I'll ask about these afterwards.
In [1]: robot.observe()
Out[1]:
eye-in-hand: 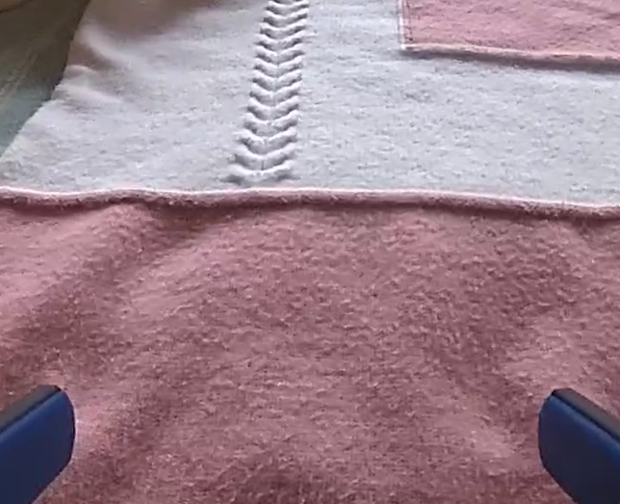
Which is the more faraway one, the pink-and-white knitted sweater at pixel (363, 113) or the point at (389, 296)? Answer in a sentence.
The pink-and-white knitted sweater at pixel (363, 113) is further away.

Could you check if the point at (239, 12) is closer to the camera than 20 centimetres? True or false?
False

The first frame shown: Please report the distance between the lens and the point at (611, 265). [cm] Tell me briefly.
About 21.1 centimetres.

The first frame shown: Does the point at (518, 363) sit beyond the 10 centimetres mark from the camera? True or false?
True

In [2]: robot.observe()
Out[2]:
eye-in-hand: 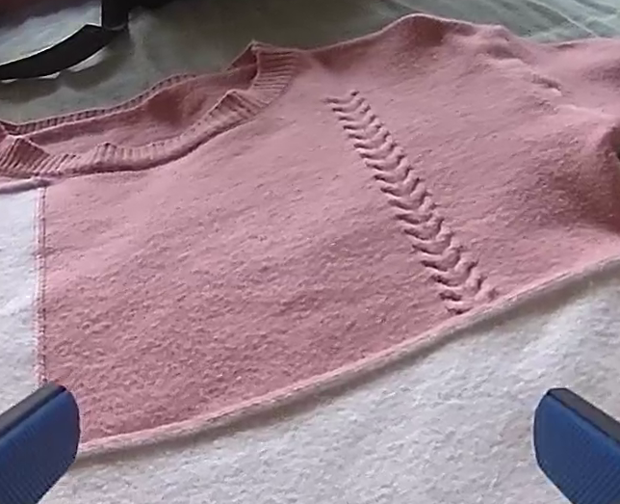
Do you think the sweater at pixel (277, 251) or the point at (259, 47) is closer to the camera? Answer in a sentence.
Pretty sure it's the sweater at pixel (277, 251).

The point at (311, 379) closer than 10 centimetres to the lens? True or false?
False

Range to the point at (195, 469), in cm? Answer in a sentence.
That's 23.5 centimetres.

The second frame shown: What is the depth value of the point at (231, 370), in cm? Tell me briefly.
Looks like 26.7 centimetres.

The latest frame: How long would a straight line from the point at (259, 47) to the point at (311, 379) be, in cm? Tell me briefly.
Just about 28.2 centimetres.

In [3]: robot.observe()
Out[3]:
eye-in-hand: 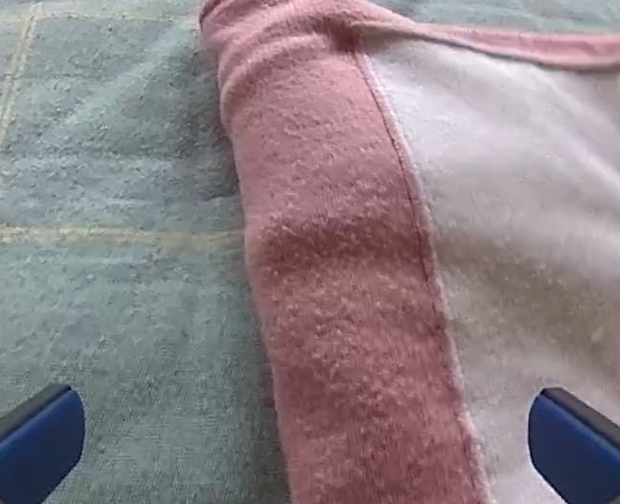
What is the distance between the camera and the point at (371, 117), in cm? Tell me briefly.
25.8 centimetres from the camera.

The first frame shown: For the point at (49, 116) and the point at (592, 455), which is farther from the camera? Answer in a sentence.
That's the point at (49, 116).

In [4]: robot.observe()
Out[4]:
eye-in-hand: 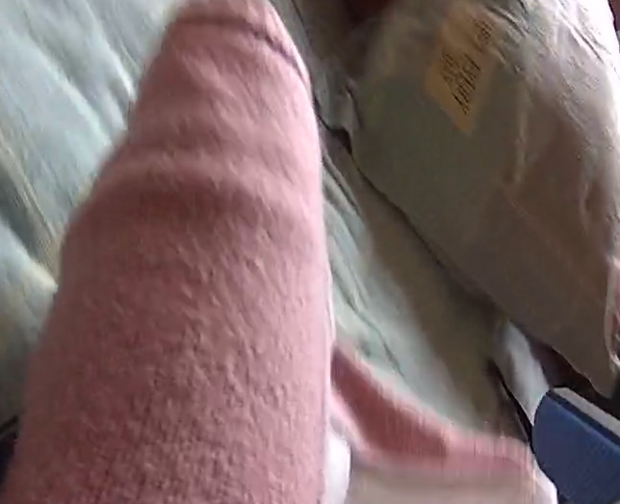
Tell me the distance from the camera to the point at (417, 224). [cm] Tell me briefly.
Maybe 57.4 centimetres.

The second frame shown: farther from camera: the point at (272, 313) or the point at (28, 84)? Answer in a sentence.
The point at (28, 84) is the farther one.

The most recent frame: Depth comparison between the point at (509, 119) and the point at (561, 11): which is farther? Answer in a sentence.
The point at (561, 11) is more distant.

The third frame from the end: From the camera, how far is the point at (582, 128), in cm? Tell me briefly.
Around 33.3 centimetres.

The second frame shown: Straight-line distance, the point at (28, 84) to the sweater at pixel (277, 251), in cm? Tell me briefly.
32.4 centimetres or so.

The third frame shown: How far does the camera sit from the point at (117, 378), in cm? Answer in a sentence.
The depth is 22.8 centimetres.

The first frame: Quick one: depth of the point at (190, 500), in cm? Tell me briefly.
Roughly 16.5 centimetres.

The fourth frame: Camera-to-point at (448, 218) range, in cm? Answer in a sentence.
It's 57.7 centimetres away.

